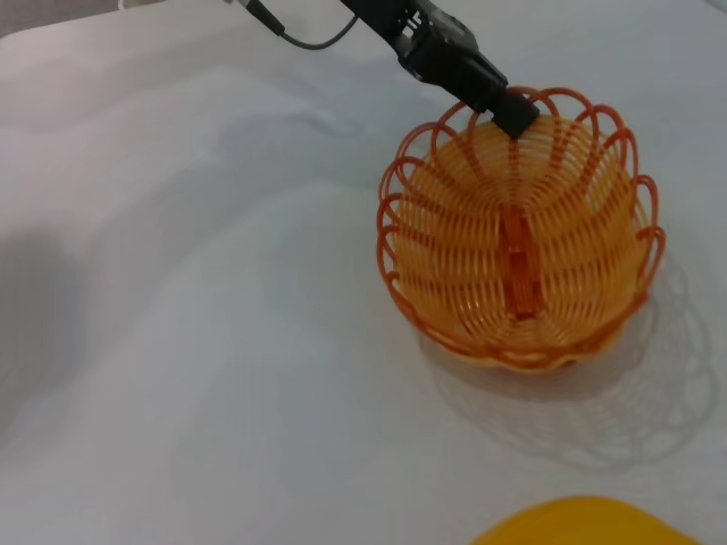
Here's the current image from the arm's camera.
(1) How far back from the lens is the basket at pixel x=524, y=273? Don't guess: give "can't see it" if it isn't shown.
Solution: From the viewpoint of this photo, the basket at pixel x=524, y=273 is 34.2 cm away.
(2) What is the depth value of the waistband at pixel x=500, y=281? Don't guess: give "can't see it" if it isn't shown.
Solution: can't see it
